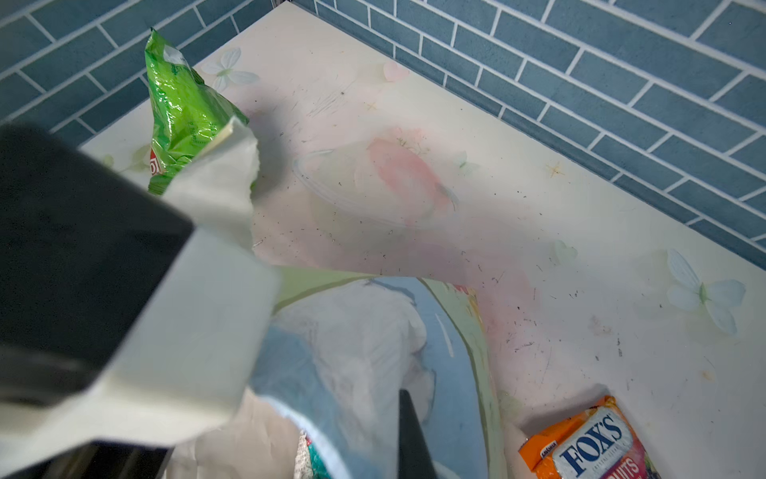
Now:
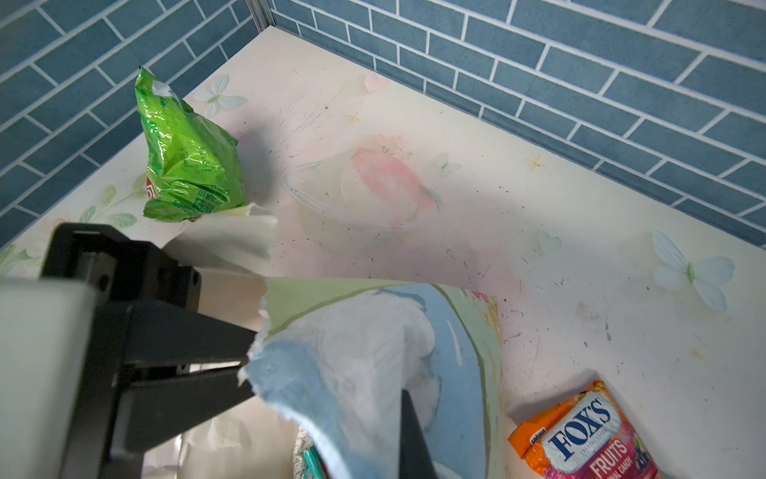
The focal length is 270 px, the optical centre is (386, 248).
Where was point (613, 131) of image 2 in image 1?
[637, 144]
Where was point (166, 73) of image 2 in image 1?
[174, 40]
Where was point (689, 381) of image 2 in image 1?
[697, 401]
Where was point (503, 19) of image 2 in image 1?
[538, 17]
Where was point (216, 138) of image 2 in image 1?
[228, 115]
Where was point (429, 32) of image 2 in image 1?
[456, 24]
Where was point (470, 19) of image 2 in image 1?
[503, 14]
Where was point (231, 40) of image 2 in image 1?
[244, 12]
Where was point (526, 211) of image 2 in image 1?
[543, 219]
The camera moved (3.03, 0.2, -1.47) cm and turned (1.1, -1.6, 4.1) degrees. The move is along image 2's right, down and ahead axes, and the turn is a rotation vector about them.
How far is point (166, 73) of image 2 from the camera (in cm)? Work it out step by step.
Match in image 1: (174, 40)
Lens distortion: small, but non-square pixels can throw off triangulation
Depth by eye: about 55.2 cm
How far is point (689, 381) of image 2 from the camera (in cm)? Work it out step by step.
Match in image 1: (697, 401)
Lens distortion: small, but non-square pixels can throw off triangulation
Depth by eye: about 33.1 cm
